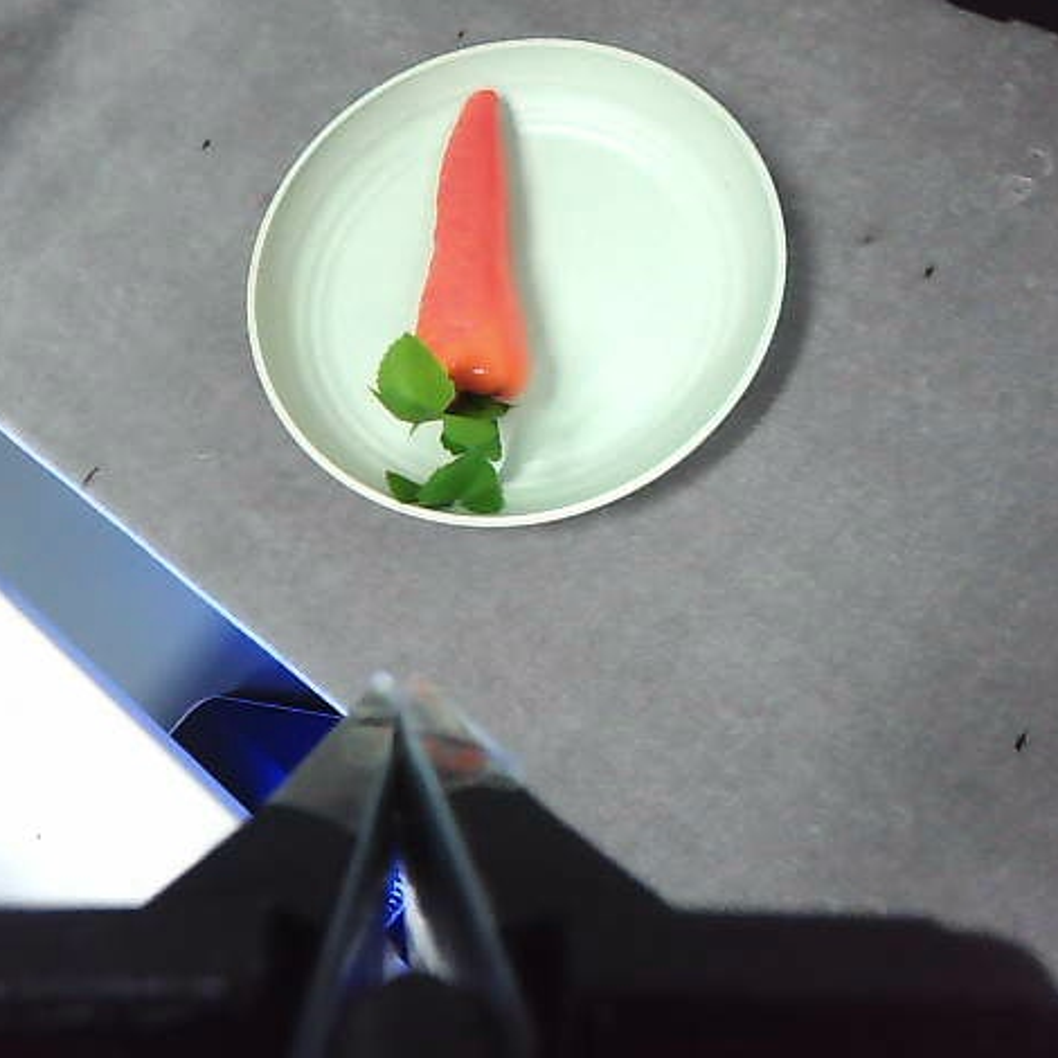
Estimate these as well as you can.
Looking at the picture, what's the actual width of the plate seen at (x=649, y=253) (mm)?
197 mm.

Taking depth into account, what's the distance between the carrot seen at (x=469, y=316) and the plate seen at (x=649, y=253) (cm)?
8.9 cm.

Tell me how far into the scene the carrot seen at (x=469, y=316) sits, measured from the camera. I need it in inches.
13.7 in.

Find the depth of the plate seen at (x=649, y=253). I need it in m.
0.389 m.

